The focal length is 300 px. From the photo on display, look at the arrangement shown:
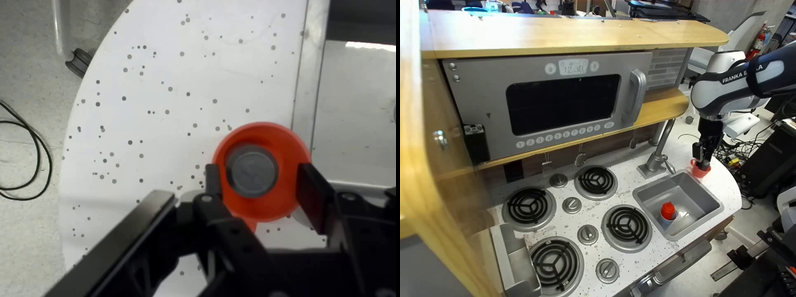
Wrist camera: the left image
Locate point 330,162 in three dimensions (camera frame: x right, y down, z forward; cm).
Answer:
(12.2, 1.3, 27.3)

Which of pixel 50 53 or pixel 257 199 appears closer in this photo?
pixel 257 199

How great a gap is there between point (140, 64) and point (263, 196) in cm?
12.6

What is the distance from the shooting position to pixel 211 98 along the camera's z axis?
215 millimetres

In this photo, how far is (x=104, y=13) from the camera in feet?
2.60

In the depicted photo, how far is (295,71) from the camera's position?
0.683 ft

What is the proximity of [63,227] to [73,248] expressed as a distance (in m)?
0.02

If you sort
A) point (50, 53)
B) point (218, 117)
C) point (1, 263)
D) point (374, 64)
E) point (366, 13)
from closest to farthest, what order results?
point (218, 117) → point (366, 13) → point (374, 64) → point (50, 53) → point (1, 263)

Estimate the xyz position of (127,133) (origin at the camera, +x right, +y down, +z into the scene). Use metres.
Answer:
(-0.051, -0.011, 0.222)

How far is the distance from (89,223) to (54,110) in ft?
2.25

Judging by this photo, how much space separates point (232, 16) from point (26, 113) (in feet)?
2.59

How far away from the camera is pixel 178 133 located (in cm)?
21.8

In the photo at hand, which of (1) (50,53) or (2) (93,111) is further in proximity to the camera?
(1) (50,53)

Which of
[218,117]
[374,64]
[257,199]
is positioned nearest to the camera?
[257,199]

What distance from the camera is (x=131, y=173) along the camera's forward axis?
0.734ft

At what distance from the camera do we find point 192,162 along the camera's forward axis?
0.719ft

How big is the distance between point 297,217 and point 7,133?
0.86 metres

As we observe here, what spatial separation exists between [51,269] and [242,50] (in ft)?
2.91

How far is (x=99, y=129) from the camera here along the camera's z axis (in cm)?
22.3

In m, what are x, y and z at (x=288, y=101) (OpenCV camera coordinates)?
(0.064, -0.033, 0.210)

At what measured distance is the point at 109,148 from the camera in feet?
0.73

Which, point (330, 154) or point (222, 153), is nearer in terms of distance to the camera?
point (222, 153)

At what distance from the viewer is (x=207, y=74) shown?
214 mm
